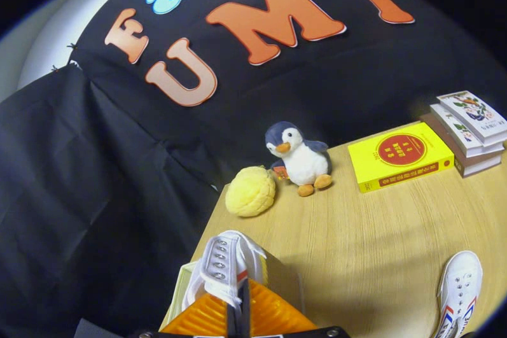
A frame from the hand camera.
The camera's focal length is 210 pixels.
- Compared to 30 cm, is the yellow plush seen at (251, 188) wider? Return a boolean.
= False
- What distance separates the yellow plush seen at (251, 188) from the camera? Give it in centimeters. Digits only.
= 58.9
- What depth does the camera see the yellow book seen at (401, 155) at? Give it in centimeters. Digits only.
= 38.4
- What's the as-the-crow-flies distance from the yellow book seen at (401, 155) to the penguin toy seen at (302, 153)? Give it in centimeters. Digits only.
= 26.5
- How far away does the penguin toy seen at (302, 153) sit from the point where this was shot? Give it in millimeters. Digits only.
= 521
